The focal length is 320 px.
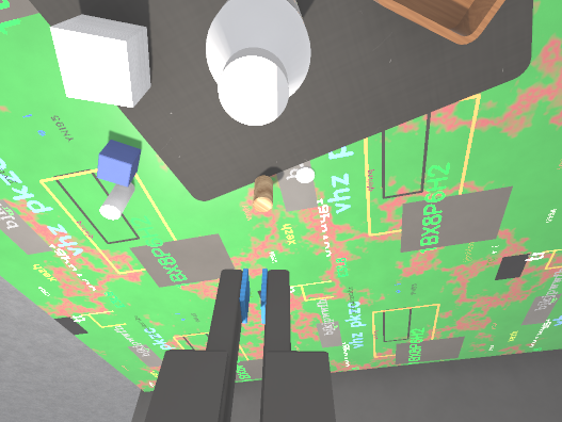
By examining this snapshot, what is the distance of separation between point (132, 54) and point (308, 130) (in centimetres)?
17.9

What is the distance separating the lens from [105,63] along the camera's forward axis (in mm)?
243

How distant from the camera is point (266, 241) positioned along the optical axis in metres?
0.458

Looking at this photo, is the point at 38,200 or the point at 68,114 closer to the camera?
the point at 68,114

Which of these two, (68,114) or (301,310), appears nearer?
(68,114)

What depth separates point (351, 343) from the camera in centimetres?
66.3

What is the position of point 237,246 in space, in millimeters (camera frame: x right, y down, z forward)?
(-63, 51, 464)

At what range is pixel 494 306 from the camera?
57.9cm

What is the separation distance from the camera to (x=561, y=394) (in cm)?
63.6

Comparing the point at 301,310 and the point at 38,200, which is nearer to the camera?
the point at 38,200

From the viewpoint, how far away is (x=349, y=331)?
0.631 meters

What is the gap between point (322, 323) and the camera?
1.997 feet

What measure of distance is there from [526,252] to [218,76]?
0.530m

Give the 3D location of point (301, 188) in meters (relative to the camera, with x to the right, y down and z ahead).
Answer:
(0.025, -0.029, 0.395)

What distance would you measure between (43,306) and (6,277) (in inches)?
3.27

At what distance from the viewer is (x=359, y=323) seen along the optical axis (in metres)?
0.611

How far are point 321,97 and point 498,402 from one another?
0.713 m

